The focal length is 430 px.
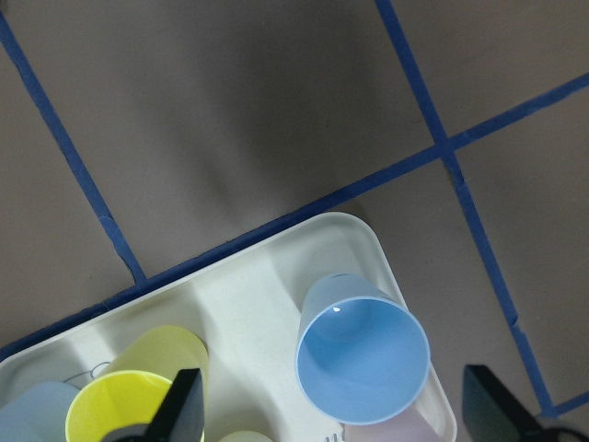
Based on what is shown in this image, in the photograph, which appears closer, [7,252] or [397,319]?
[397,319]

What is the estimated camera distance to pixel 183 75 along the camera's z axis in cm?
29.1

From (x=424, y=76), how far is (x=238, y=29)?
0.435ft

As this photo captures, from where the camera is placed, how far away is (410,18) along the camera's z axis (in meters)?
0.293

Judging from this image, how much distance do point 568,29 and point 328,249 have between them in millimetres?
231

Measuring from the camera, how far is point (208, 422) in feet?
1.085

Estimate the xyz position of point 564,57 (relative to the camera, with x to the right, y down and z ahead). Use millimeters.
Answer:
(191, -118, 303)

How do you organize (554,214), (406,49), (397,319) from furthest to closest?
(554,214)
(406,49)
(397,319)

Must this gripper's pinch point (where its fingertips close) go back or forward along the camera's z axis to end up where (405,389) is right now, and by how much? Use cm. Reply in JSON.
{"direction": "forward", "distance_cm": 9.4}

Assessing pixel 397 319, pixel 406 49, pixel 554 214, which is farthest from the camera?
pixel 554 214

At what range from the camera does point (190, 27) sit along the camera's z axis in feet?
0.938

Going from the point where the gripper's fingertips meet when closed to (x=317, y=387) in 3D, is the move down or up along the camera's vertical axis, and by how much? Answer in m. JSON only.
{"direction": "down", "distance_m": 0.044}

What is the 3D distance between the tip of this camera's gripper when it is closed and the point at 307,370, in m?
0.109

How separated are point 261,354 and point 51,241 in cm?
17.3

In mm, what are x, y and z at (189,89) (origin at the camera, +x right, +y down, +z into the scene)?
(-74, -91, 292)

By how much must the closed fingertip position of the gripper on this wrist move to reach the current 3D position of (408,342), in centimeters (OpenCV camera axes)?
(5.6, 1.6, 10.4)

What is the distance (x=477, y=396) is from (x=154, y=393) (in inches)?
7.88

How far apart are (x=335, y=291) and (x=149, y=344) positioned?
12.6 cm

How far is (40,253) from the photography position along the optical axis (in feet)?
0.999

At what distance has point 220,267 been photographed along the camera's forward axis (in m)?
0.311

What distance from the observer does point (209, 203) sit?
1.004ft

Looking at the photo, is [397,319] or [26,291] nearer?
[397,319]

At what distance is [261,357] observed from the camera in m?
0.325

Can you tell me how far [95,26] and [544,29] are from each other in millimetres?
309

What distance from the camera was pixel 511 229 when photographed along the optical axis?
0.322 m

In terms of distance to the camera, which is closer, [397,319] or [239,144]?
[397,319]

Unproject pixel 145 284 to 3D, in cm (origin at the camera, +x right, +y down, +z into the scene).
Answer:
(-11.1, 4.6, 31.3)
